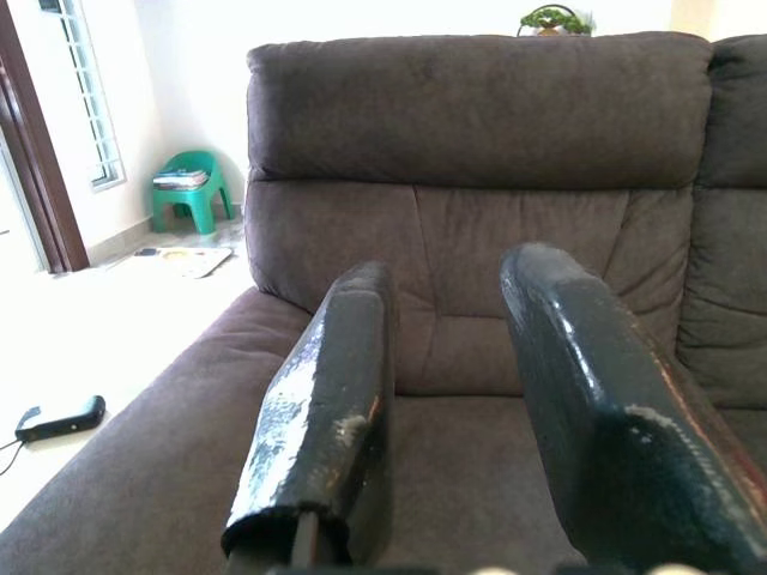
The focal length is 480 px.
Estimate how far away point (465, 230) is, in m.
0.718
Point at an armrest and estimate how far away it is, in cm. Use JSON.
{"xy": [307, 400], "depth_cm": 5.9}
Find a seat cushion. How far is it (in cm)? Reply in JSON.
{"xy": [472, 500], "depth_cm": 54.2}
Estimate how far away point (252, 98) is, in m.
0.750
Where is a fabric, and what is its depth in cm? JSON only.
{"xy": [139, 503], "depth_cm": 39.6}
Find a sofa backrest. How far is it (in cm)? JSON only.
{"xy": [518, 138], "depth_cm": 68.3}
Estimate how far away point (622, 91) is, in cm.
66.2
